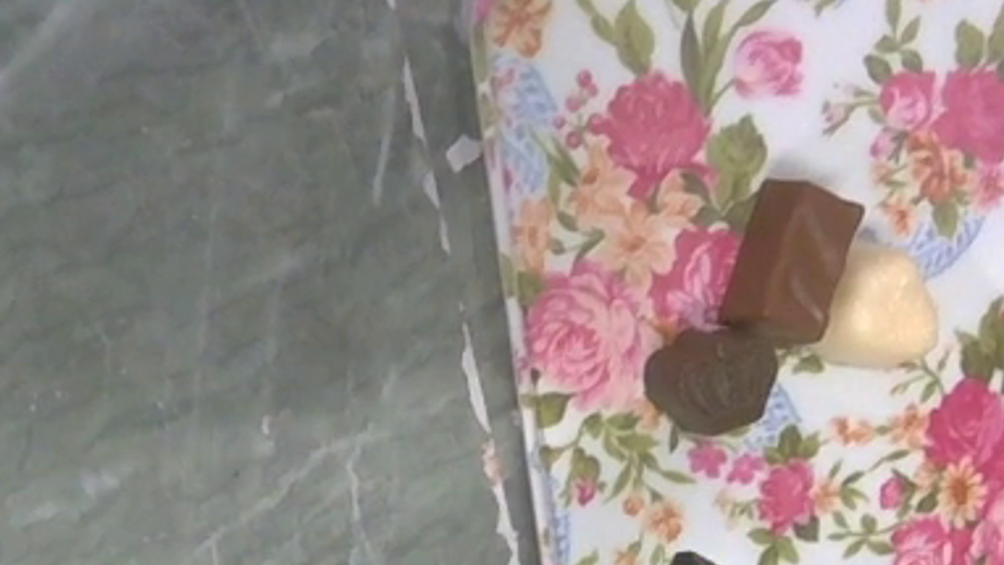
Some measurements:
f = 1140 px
[request] If a spotlight crossed the photo starting at the left edge, would it light the brown block located at (789, 258) before or after lighting the centre?
[reply] after
[request] Splitting the image down the middle and listing items per half, on which half's list, left or right, does the brown block located at (789, 258) not appear?
[reply] left
